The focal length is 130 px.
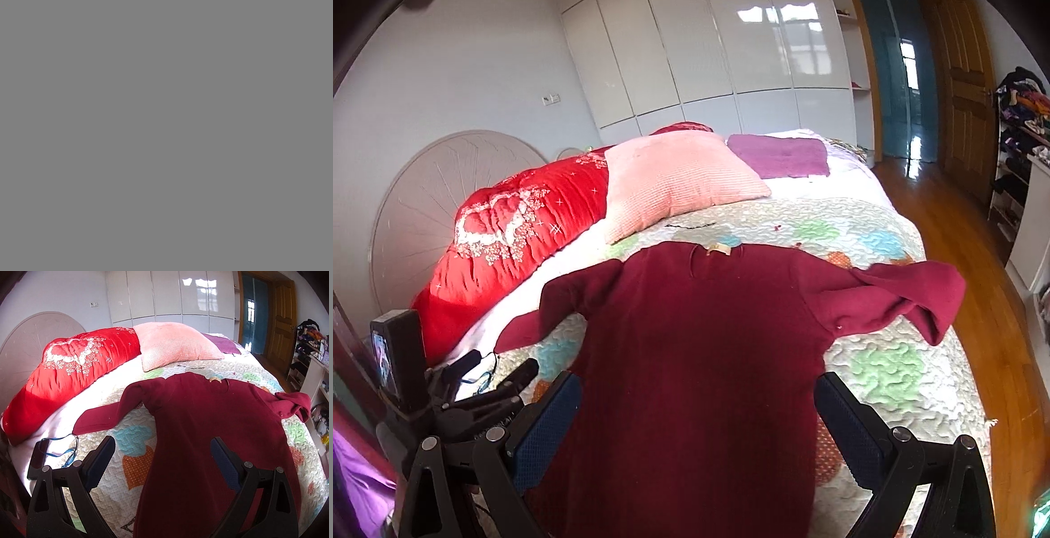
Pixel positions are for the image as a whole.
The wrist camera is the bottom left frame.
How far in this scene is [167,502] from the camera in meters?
0.158

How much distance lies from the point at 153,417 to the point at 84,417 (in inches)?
8.25

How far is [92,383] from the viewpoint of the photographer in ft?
1.656

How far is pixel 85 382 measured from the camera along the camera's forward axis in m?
0.442

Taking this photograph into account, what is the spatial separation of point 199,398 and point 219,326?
1.932 meters

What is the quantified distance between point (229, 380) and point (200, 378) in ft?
0.365

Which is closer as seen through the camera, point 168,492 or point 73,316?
point 168,492

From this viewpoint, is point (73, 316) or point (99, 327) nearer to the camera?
point (73, 316)

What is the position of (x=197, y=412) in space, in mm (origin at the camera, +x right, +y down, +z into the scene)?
(87, 18, 315)

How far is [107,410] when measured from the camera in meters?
0.350

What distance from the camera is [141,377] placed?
1.644 feet

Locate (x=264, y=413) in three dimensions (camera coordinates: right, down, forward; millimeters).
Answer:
(295, 22, 281)

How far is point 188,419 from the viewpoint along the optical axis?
0.299 m

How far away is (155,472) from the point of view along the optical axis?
20.0 cm

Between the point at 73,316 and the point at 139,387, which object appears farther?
the point at 73,316

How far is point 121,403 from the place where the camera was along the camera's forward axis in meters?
0.288

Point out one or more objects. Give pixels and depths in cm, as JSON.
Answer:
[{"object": "quilted bed", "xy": [135, 460], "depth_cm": 23.9}, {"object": "dark red long-sleeved garment", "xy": [206, 427], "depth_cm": 27.9}, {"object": "blue strap", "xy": [71, 457], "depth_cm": 23.0}, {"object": "pink pillow", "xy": [175, 345], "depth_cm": 49.9}, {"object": "red quilt", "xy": [67, 374], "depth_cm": 36.2}]

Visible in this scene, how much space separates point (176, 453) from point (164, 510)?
0.368ft
